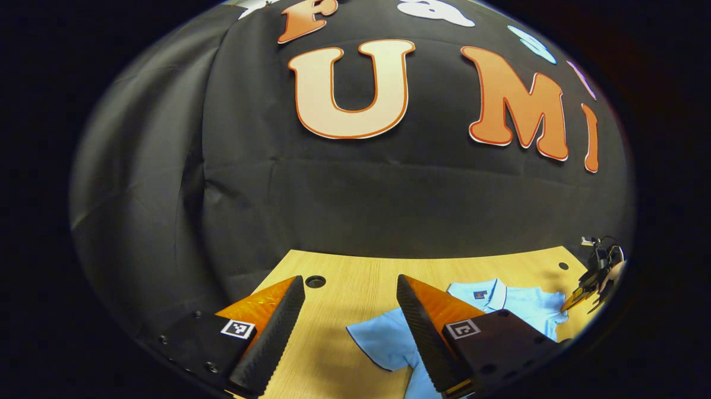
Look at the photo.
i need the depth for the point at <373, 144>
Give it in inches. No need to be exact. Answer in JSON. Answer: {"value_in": 17}
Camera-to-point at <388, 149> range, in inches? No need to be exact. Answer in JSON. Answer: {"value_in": 17}
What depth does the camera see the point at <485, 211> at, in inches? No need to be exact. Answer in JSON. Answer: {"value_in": 17}
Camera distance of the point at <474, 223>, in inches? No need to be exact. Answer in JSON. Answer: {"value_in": 18}
